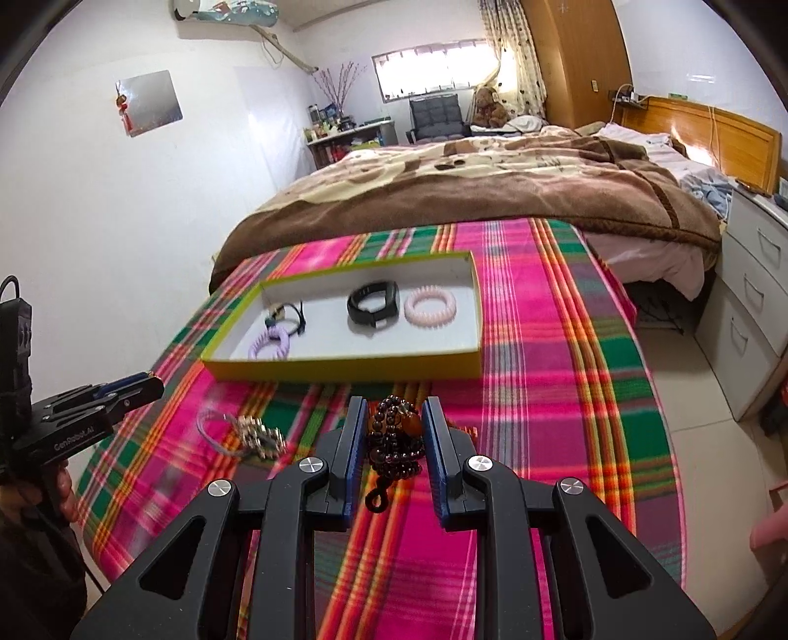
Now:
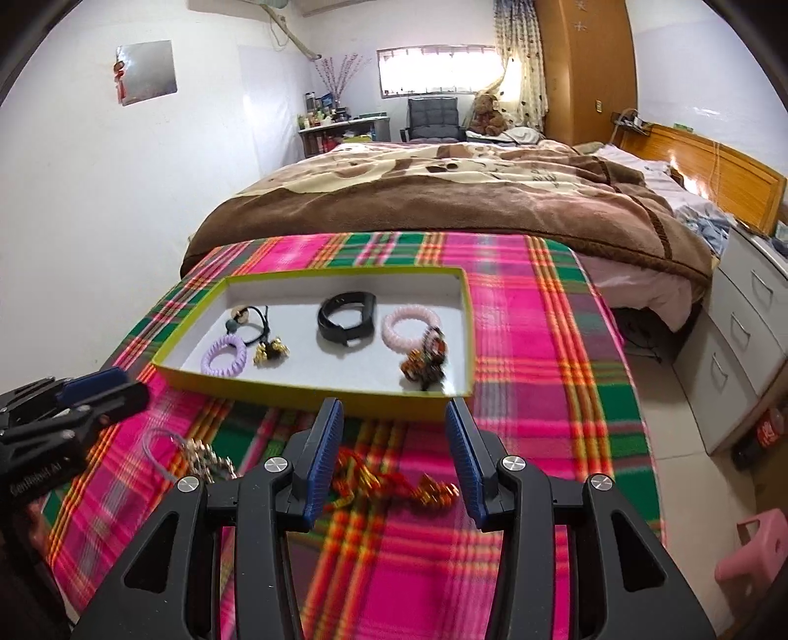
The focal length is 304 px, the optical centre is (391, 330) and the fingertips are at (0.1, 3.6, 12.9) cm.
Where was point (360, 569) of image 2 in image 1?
[395, 509]
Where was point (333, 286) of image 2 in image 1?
[359, 279]
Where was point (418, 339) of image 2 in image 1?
[437, 315]
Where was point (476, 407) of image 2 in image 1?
[490, 365]
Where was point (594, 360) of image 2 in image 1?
[594, 318]
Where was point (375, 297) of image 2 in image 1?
[396, 284]
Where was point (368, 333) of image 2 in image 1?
[392, 314]
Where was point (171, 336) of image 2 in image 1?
[213, 338]
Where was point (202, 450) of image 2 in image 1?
[253, 425]
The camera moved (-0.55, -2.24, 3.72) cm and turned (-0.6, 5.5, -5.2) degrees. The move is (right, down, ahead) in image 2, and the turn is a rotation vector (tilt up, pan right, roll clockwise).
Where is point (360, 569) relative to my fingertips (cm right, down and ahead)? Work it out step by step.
Same point in image 1: (395, 509)
Lens distortion: too large to triangulate
Estimated depth ≈ 12.4 cm
Right of the camera ≈ -1.7 cm
Down from the camera ≈ 12.7 cm
Offset = (right, down, depth) − fingertips = (-1.7, 12.7, 12.4) − (0.1, 3.6, 12.9) = (-1.8, 9.1, -0.5) cm
Between the fingers? no
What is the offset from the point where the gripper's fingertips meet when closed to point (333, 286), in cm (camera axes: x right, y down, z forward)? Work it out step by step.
Same point in image 1: (359, 279)
Lens distortion: small
Corrected for the turn = (359, 279) rotated by (0.6, -5.5, 5.2) degrees = (334, 271)
Parallax in y = 271 − 286 = -15 px
Pixels from centre = 271 − 330 = -59 px
Depth = (focal length × move down − pixels from centre × move ahead) / parallax = (304 × (-2.24) − (-59) × 3.72) / (-15) = (-680.96 − (-219.48)) / (-15) = -461.48 / (-15) = 30.8 cm
Right of the camera ≈ -6.0 cm
Down from the camera ≈ -4.6 cm
Offset = (right, down, depth) − fingertips = (-6.0, -4.6, 30.8) − (0.1, 3.6, 12.9) = (-6.1, -8.2, 17.9) cm
Between the fingers? no
